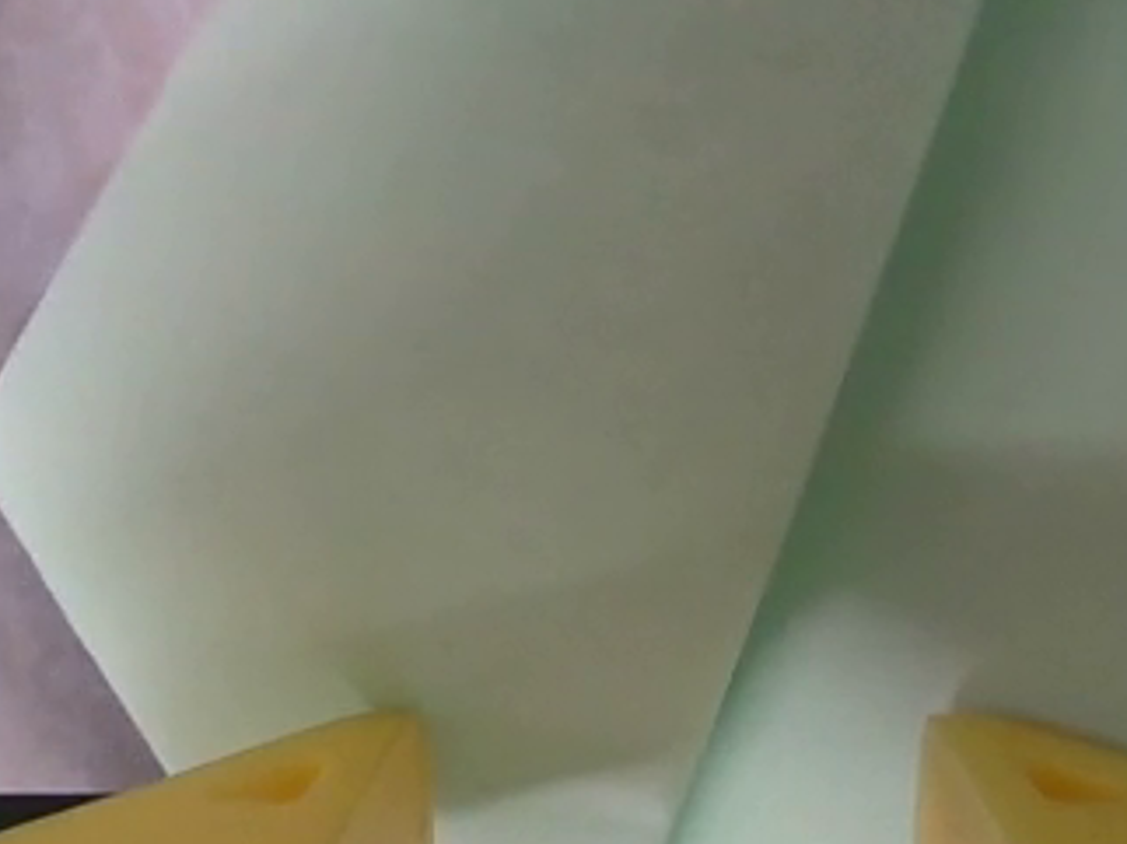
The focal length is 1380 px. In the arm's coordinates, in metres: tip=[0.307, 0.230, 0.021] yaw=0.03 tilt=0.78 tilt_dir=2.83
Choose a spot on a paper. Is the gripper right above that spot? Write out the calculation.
Paper: pixel (383, 474)
Spot straight below the gripper: (779, 717)
Error right in the picture ≈ -0.027 m
Error up in the picture ≈ 0.016 m
Picture right, in the arm's axes = (cos(yaw), sin(yaw)) = (cos(0.03), sin(0.03)) = (1.000, 0.030)
Picture up, in the arm's axes = (-sin(yaw), cos(yaw)) = (-0.030, 1.000)
Move = error right * picture right + error up * picture up = -0.027 * (1.000, 0.030) + 0.016 * (-0.030, 1.000) = (-0.027, 0.015) m
New position = tip + move = (0.307, 0.230) + (-0.027, 0.015) = (0.280, 0.245) m
Distance to move = sqrt((-0.027)^2 + 0.015^2) = 0.031 m
Lined up (within 0.02 m)? 0.031 >= 0.02, so no
